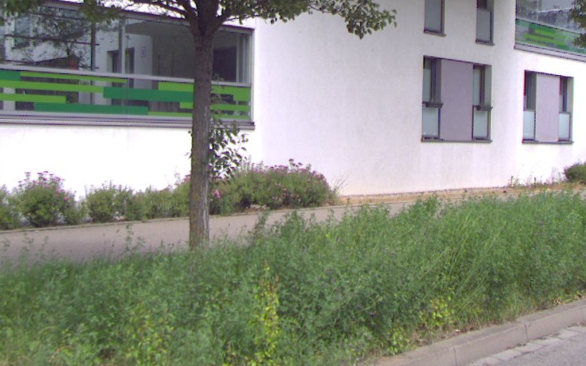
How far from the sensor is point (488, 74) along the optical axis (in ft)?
72.8

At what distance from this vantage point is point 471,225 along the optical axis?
6.03 metres

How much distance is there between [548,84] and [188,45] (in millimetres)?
12722

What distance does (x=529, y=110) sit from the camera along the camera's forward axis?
23729 millimetres

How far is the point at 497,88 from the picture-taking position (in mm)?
22242

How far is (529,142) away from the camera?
77.8 ft

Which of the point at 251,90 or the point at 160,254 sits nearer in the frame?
the point at 160,254

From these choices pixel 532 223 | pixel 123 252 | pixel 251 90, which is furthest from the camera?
pixel 251 90

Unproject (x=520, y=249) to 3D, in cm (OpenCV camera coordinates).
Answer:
(218, 60, 709)

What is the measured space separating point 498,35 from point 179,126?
12.1 m

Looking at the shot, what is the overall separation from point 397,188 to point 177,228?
29.2ft

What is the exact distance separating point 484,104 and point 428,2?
3635 mm

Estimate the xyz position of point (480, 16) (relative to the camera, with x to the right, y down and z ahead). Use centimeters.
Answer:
(557, -477, 2152)

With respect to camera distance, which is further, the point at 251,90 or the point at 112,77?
the point at 251,90

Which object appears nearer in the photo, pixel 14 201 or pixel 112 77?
pixel 14 201

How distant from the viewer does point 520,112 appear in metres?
23.2

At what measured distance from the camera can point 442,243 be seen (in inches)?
238

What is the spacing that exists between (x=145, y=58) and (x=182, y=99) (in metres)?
4.70

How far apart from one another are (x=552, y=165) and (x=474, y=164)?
15.7 ft

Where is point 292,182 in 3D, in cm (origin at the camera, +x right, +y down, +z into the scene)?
(-3, -2, 1436)

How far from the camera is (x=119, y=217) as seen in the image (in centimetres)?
1178

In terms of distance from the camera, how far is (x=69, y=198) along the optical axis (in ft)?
41.3

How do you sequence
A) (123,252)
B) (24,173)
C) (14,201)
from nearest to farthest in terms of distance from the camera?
1. (123,252)
2. (14,201)
3. (24,173)
